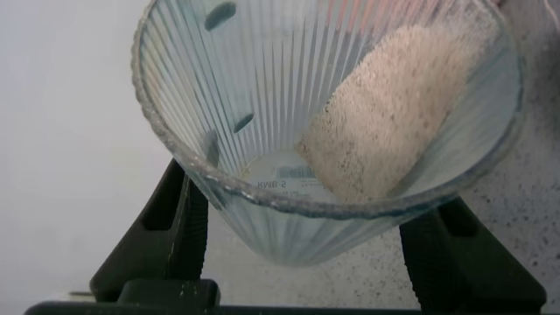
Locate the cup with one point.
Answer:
(325, 131)

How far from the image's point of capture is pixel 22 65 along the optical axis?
16.45 inches

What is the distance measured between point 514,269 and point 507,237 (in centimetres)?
18.1

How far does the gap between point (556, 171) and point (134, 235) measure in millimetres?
262

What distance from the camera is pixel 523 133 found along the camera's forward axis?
0.21 metres

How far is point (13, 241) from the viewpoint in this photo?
0.69 meters

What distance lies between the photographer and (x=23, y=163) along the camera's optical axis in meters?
0.53

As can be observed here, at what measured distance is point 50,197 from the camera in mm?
611

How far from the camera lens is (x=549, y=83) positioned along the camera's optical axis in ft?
0.68

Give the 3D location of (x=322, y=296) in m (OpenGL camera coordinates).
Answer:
(0.055, -0.160, -0.322)

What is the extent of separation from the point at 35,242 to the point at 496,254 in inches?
37.15

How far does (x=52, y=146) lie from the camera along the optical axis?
520mm

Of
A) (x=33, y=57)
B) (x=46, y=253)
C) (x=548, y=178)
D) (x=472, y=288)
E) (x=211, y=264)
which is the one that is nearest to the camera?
(x=472, y=288)

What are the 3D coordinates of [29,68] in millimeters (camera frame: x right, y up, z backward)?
(-370, 132, -422)

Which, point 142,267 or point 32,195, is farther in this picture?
point 32,195

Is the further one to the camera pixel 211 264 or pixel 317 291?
pixel 211 264

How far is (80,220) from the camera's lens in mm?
684

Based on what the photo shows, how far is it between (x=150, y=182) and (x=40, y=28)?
0.35m
